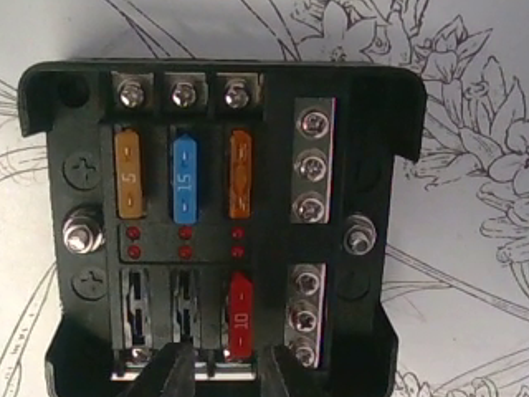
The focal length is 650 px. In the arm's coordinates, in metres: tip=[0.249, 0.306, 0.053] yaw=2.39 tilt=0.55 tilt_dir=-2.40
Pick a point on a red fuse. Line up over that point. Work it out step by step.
Red fuse: at (240, 293)
Where the gripper would land: (211, 325)
Error right in the picture ~ 0.007 m
Error up in the picture ~ 0.010 m
Picture right, in the arm's axes = (cos(yaw), sin(yaw)) = (cos(2.39), sin(2.39)) = (-0.731, 0.683)
Picture up, in the arm's axes = (-sin(yaw), cos(yaw)) = (-0.683, -0.731)
Move = error right * picture right + error up * picture up = 0.007 * (-0.731, 0.683) + 0.010 * (-0.683, -0.731) = (-0.012, -0.003) m
Goal = tip + move = (0.249, 0.306) + (-0.012, -0.003) = (0.237, 0.303) m
Distance to move = sqrt((-0.012)**2 + (-0.003)**2) = 0.012 m
Lined up already (within 0.02 m)? 0.012 < 0.02, so yes
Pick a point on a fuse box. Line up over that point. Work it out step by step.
Fuse box: at (222, 189)
Where the gripper would land: (211, 325)
Error right in the picture ~ 0.003 m
Error up in the picture ~ 0.036 m
Picture right, in the arm's axes = (cos(yaw), sin(yaw)) = (cos(2.39), sin(2.39)) = (-0.731, 0.683)
Picture up, in the arm's axes = (-sin(yaw), cos(yaw)) = (-0.683, -0.731)
Move = error right * picture right + error up * picture up = 0.003 * (-0.731, 0.683) + 0.036 * (-0.683, -0.731) = (-0.027, -0.024) m
Goal = tip + move = (0.249, 0.306) + (-0.027, -0.024) = (0.222, 0.282) m
Distance to move = sqrt((-0.027)**2 + (-0.024)**2) = 0.036 m
Lined up already (within 0.02 m)? 0.036 >= 0.02, so no
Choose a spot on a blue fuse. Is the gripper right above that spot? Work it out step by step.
Blue fuse: at (185, 148)
Where the gripper would land: (211, 325)
Error right in the picture ~ -0.005 m
Error up in the picture ~ 0.046 m
Picture right, in the arm's axes = (cos(yaw), sin(yaw)) = (cos(2.39), sin(2.39)) = (-0.731, 0.683)
Picture up, in the arm's axes = (-sin(yaw), cos(yaw)) = (-0.683, -0.731)
Move = error right * picture right + error up * picture up = -0.005 * (-0.731, 0.683) + 0.046 * (-0.683, -0.731) = (-0.028, -0.037) m
Goal = tip + move = (0.249, 0.306) + (-0.028, -0.037) = (0.221, 0.269) m
Distance to move = sqrt((-0.028)**2 + (-0.037)**2) = 0.046 m
Lined up (within 0.02 m)? 0.046 >= 0.02, so no
